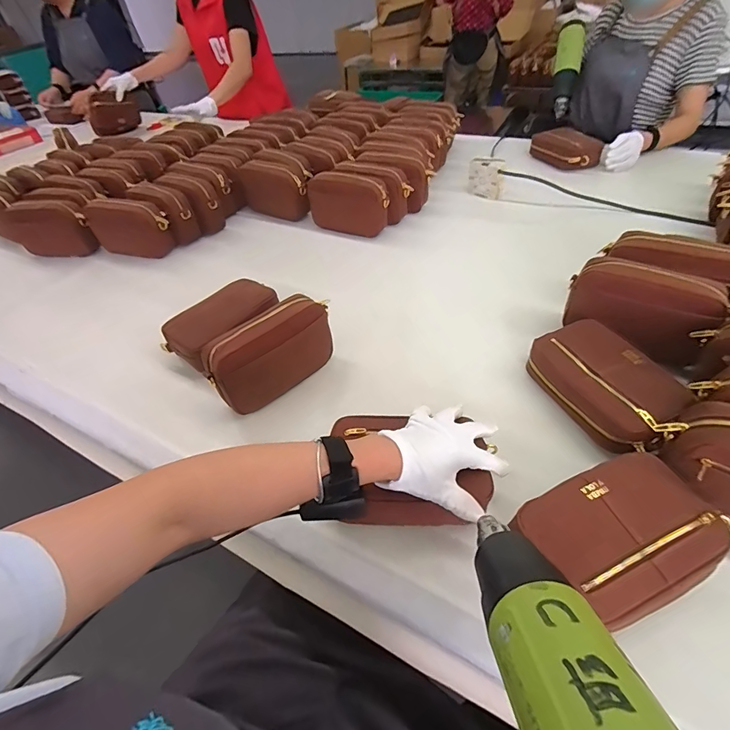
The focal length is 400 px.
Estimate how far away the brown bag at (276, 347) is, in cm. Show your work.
Opposite edges: (207, 378), (327, 307)
True size ≈ 21.5 cm
Size in the image = sqrt((327 - 207)^2 + (378 - 307)^2) = 139 px
Depth = focal length * true size / size in the image = 400 * 21.5 / 139 = 61.9 cm
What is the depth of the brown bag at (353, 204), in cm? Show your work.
Opposite edges: (309, 202), (388, 202)
True size ≈ 19.1 cm
Size in the image = 388 - 309 = 79 px
Depth = focal length * true size / size in the image = 400 * 19.1 / 79 = 96.7 cm
